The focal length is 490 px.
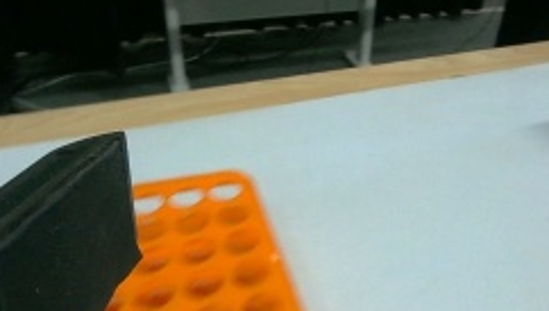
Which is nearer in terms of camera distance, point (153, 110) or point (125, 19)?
point (153, 110)

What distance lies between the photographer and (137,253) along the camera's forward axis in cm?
9.3

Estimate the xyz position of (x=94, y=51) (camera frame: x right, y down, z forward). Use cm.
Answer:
(-61.2, -35.9, 173.6)

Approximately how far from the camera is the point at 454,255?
315mm

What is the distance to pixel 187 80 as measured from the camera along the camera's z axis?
1.85 meters

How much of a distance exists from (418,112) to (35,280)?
0.44m

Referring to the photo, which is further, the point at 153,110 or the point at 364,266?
the point at 153,110

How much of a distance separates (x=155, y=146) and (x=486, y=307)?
28.2cm

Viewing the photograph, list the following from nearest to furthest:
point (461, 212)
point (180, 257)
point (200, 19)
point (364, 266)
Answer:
point (180, 257) < point (364, 266) < point (461, 212) < point (200, 19)

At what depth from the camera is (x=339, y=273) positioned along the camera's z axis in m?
0.30

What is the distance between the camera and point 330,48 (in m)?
2.20

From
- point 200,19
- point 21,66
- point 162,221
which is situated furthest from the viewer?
point 21,66

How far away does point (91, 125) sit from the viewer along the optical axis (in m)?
0.48

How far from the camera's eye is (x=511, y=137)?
0.43 m

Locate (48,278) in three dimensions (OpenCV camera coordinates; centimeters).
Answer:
(-3.0, 1.7, 7.1)

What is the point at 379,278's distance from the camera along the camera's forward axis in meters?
0.30

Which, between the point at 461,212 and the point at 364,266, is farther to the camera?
the point at 461,212

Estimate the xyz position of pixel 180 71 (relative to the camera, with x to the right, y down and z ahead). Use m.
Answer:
(-0.334, -0.303, 1.802)

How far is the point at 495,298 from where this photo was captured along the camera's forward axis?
28.5cm

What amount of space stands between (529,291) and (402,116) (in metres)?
0.22

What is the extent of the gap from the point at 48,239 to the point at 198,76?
1945 mm

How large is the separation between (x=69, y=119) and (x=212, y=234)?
293mm
